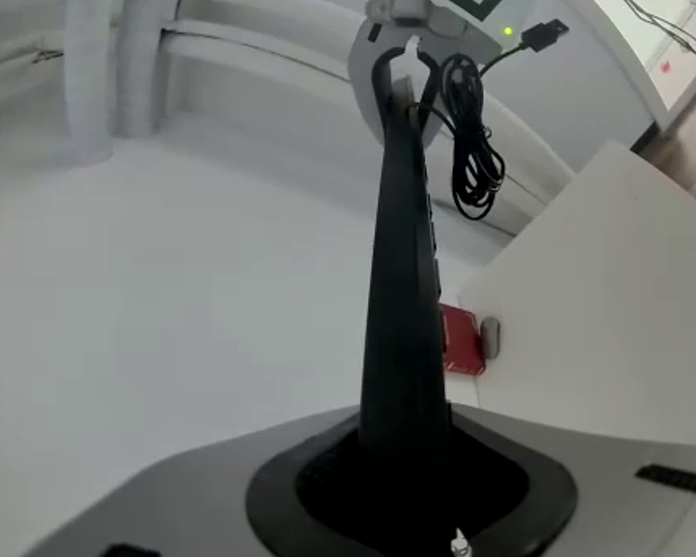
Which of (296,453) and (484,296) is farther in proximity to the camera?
(484,296)

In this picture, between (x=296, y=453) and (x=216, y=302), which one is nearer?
(x=296, y=453)

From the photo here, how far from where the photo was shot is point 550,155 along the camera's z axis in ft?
2.33

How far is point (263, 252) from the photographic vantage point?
20.03 inches

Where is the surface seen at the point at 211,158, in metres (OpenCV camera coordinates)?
(-0.383, -0.323, 0.612)

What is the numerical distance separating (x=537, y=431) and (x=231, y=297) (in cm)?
46.1

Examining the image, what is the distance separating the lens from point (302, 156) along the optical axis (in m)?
0.75

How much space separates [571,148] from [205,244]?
1.28 m

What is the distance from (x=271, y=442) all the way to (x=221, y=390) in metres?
0.34

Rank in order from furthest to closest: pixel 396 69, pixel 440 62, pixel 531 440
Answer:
1. pixel 396 69
2. pixel 440 62
3. pixel 531 440

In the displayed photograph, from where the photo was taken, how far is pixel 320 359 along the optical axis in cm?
42.3

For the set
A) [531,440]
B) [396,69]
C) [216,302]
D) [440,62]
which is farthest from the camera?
[396,69]

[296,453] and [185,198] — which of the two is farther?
[185,198]

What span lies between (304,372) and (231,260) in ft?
0.84

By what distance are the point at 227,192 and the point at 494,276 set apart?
71.6 cm

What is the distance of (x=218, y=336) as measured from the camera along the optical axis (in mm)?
386

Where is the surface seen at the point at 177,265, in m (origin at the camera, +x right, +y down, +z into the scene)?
(-0.317, -0.023, 0.425)

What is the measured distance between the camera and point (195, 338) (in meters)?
0.37

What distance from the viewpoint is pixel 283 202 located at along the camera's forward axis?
60.9 centimetres

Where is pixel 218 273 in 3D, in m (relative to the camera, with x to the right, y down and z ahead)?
(-0.243, -0.009, 0.447)

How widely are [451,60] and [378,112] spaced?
7.6cm

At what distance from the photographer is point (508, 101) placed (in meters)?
0.59

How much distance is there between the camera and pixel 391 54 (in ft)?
0.51
